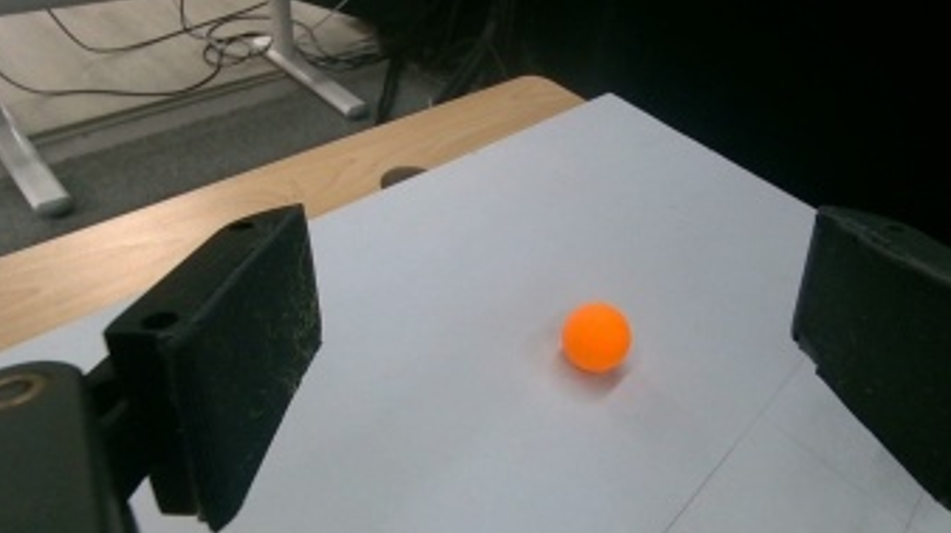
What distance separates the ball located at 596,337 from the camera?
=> approximately 34.3 cm
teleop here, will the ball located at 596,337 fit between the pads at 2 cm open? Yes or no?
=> no
